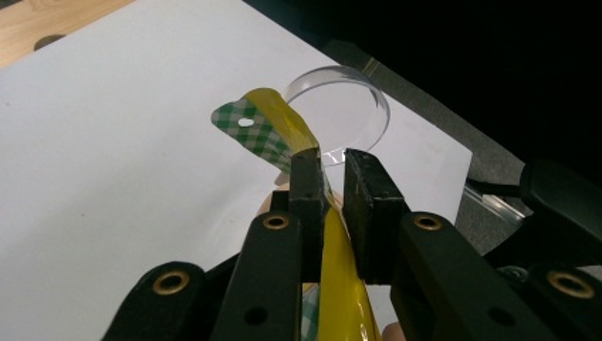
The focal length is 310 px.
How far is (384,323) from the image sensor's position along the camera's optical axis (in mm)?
303

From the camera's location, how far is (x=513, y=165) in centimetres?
152.2

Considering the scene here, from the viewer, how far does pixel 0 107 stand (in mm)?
289

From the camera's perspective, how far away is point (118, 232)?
269 millimetres

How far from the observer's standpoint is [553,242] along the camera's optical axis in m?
0.393

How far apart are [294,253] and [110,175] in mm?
287

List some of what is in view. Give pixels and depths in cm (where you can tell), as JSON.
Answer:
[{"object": "clear lid", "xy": [341, 107]}, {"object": "yellow packet", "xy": [284, 128], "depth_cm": 15.0}]

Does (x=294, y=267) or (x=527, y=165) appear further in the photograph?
(x=527, y=165)

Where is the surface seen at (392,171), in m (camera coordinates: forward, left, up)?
(0.396, -0.118, -0.001)

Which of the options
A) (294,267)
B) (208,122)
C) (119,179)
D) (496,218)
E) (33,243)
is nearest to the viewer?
(294,267)

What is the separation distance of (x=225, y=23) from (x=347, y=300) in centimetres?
44.1

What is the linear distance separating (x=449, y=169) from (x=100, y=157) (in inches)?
16.58

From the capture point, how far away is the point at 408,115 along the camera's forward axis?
17.86 inches

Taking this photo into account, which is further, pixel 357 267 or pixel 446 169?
pixel 446 169

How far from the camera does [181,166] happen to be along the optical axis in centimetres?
31.4

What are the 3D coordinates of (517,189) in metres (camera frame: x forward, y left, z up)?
(1.287, -0.910, -0.079)

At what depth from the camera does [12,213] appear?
25.1 centimetres
